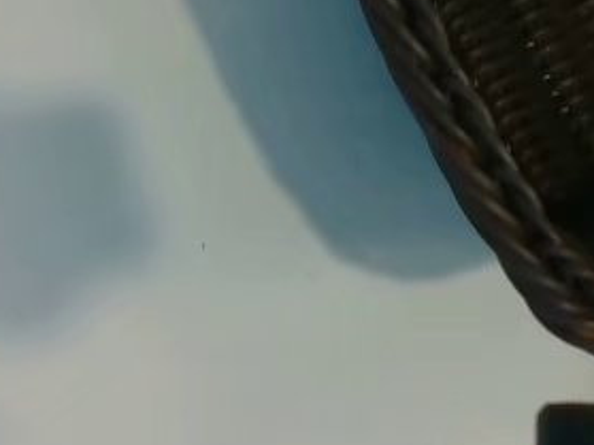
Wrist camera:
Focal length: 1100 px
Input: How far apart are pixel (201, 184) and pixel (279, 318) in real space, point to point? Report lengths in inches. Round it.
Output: About 2 inches
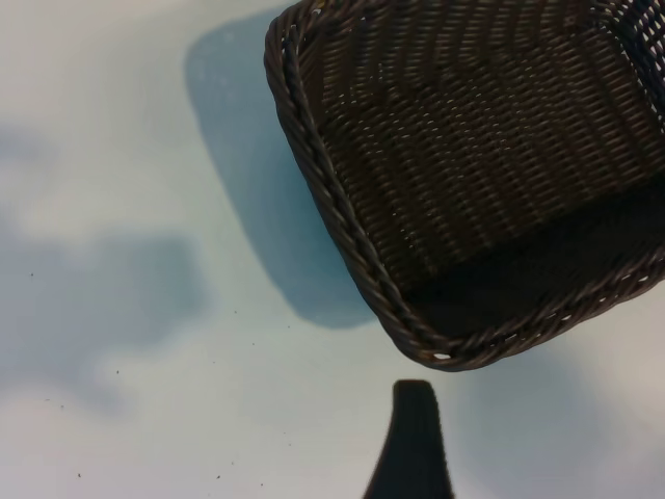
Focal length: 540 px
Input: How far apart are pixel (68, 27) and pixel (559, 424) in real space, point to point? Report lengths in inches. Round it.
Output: About 16 inches
